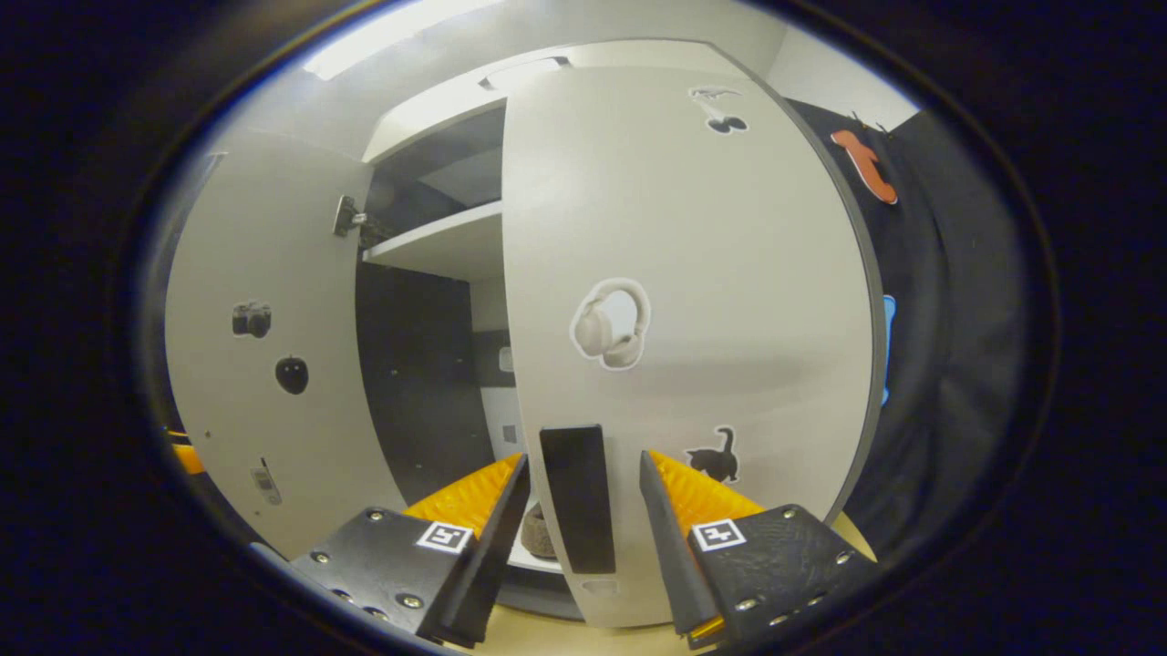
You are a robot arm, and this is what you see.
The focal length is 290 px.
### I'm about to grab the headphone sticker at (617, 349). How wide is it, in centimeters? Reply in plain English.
The width across the headphone sticker at (617, 349) works out to 4.5cm.

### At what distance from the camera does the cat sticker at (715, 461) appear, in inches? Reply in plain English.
From where the picture was taken, the cat sticker at (715, 461) is about 6.2in away.

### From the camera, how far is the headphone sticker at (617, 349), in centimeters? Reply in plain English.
The distance between the lens and the headphone sticker at (617, 349) is 16.9cm.

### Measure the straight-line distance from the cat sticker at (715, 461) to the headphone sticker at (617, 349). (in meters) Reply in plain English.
The estimated distance from the headphone sticker at (617, 349) to the cat sticker at (715, 461) is 0.105m.

